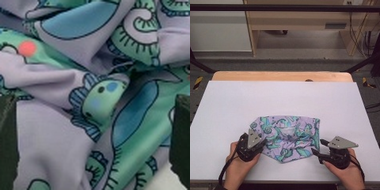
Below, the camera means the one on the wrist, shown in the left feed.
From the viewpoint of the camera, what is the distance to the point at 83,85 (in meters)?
0.135

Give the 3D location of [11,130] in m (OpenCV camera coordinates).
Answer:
(-0.023, 0.010, 0.088)

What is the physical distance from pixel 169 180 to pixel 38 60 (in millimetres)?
76

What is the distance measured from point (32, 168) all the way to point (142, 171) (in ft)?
0.144

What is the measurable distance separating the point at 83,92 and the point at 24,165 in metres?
0.038

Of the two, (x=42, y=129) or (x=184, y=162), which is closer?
(x=184, y=162)

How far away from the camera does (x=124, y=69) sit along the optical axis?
152 mm

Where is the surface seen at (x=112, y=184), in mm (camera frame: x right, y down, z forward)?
(7, 34, 125)

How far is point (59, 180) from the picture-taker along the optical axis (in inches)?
4.65

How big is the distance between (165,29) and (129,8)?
0.025m

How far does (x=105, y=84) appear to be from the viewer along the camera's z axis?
134 millimetres

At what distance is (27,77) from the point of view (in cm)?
14.0

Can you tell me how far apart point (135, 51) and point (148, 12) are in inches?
0.75

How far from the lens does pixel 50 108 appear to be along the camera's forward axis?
0.459 feet

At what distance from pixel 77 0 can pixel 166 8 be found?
0.047m

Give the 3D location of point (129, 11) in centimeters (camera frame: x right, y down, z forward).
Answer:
(1.5, -3.7, 14.6)

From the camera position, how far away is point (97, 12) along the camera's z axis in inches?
5.56

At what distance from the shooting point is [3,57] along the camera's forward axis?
0.147 metres

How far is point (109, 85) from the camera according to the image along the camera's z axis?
0.133 m
